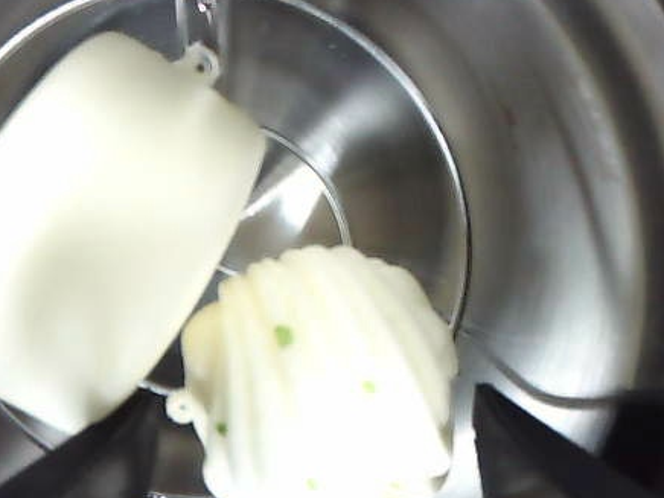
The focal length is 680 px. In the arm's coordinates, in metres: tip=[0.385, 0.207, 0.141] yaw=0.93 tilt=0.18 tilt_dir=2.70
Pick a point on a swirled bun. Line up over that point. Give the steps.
Swirled bun: pixel (326, 399)
Where the gripper would land: (319, 409)
Error right in the image: about 0.001 m
Error up in the image: about 0.006 m
Image right, in the arm's axes = (cos(yaw), sin(yaw)) = (cos(0.93), sin(0.93)) = (0.598, 0.802)
Image up, in the arm's axes = (-sin(yaw), cos(yaw)) = (-0.802, 0.598)
Move = error right * image right + error up * image up = 0.001 * (0.598, 0.802) + 0.006 * (-0.802, 0.598) = (-0.004, 0.004) m
Goal = tip + move = (0.385, 0.207) + (-0.004, 0.004) = (0.381, 0.211) m
Length of the move = sqrt((-0.004)^2 + 0.004^2) = 0.006 m
Already lined up (within 0.02 m)? 0.006 < 0.02, so yes
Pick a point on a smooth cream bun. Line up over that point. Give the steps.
Smooth cream bun: pixel (81, 270)
Where the gripper would land: (319, 409)
Error right in the image: about -0.035 m
Error up in the image: about 0.030 m
Image right, in the arm's axes = (cos(yaw), sin(yaw)) = (cos(0.93), sin(0.93)) = (0.598, 0.802)
Image up, in the arm's axes = (-sin(yaw), cos(yaw)) = (-0.802, 0.598)
Move = error right * image right + error up * image up = -0.035 * (0.598, 0.802) + 0.030 * (-0.802, 0.598) = (-0.045, -0.010) m
Goal = tip + move = (0.385, 0.207) + (-0.045, -0.010) = (0.340, 0.197) m
Length of the move = sqrt((-0.045)^2 + (-0.010)^2) = 0.046 m
Already lined up (within 0.02 m)? 0.046 >= 0.02, so no
